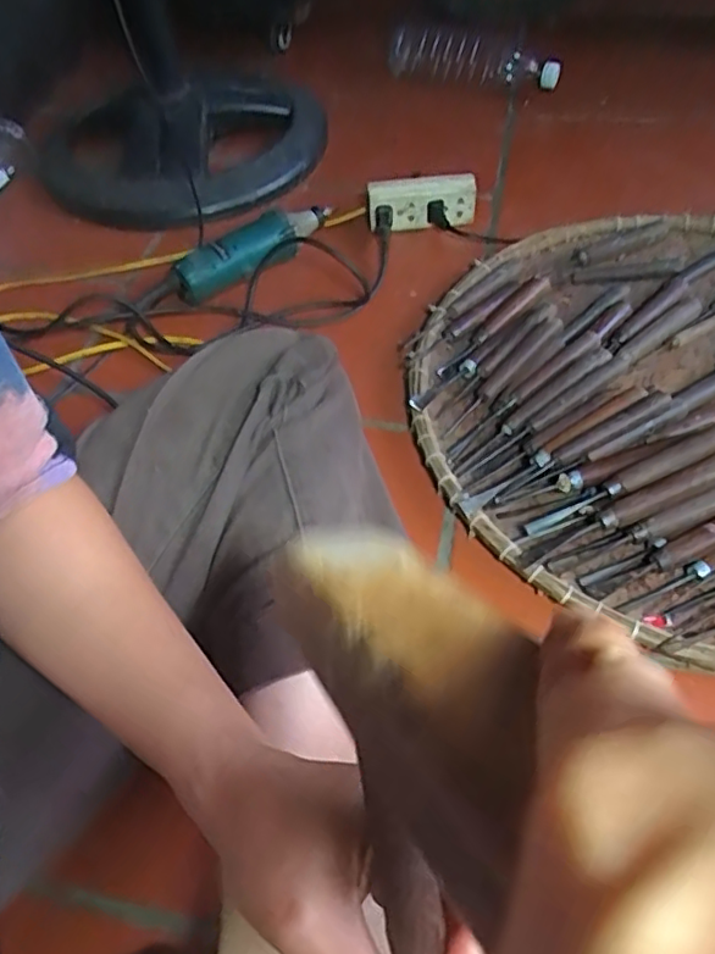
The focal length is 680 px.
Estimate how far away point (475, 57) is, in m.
1.032
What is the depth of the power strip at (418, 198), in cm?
83.5
